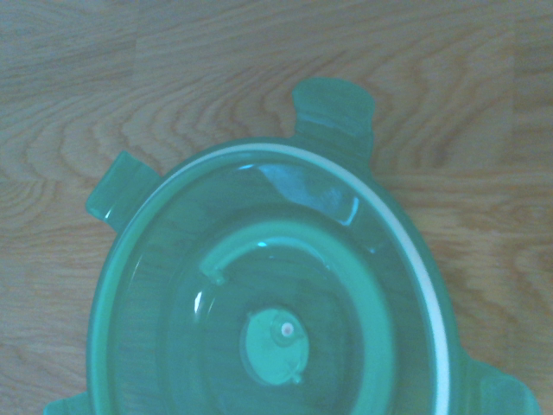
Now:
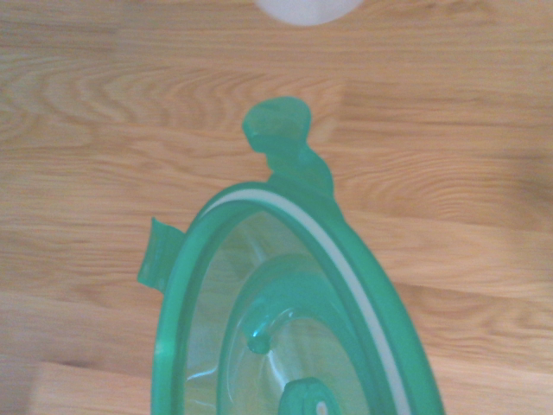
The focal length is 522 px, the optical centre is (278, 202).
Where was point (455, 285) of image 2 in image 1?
out of view
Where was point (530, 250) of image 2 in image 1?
out of view
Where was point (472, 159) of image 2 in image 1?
out of view
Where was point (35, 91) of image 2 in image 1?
[54, 148]
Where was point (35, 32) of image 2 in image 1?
[55, 70]
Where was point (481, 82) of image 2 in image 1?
out of view
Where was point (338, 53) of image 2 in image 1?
out of view
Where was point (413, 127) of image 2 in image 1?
out of view
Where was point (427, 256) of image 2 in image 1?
out of view
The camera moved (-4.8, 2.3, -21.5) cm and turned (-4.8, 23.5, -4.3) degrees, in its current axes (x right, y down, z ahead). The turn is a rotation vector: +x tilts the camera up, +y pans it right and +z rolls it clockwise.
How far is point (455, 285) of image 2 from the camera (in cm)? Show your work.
Match in image 1: out of view, so can't triangulate
Depth by eye ~ 38.7 cm
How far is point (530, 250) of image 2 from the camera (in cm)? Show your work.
Match in image 1: out of view, so can't triangulate
Depth by eye ~ 37.9 cm
